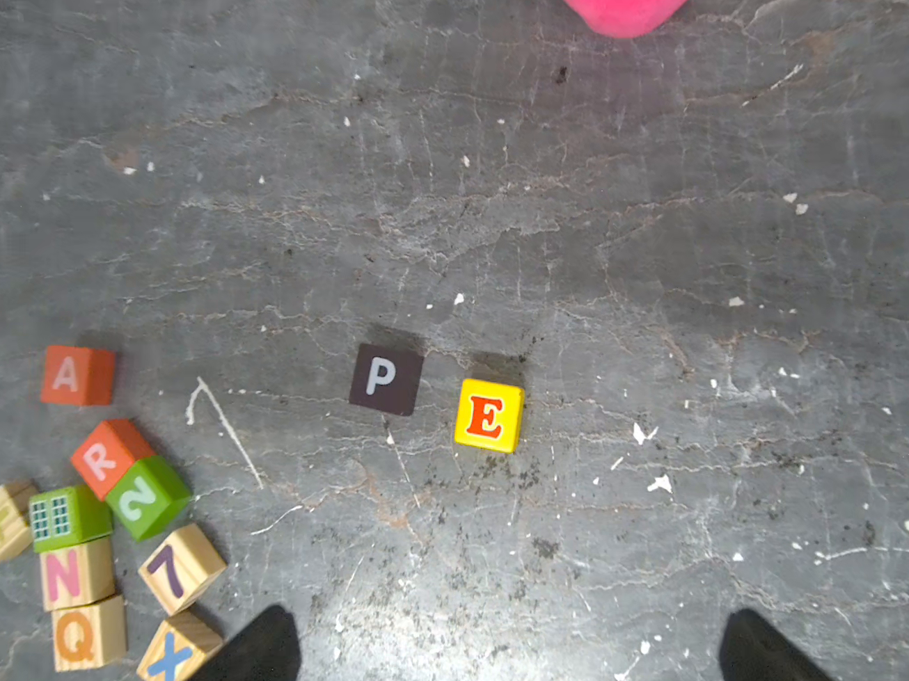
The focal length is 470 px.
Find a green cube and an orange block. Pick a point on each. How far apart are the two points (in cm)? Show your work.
Green cube: at (148, 498), depth ≈ 24.6 cm
Orange block: at (116, 446), depth ≈ 25.1 cm
Offset in the image plane ≈ 3.2 cm
Depth offset = 25.1 − 24.6 = 0.5 cm
Total distance = √(offset in the image plane² + depth offset²) = √(3.2² + 0.5²) = 3.2 cm
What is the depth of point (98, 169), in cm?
28.1
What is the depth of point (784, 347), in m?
0.22
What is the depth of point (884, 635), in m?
0.21
